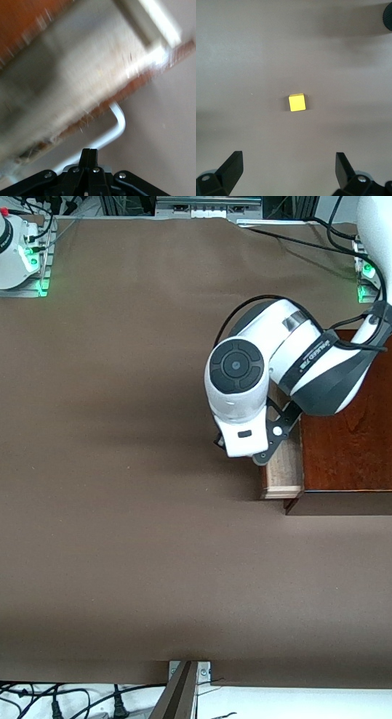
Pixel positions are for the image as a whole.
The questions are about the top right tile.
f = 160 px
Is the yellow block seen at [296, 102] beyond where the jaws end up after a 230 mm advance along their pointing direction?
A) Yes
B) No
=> A)
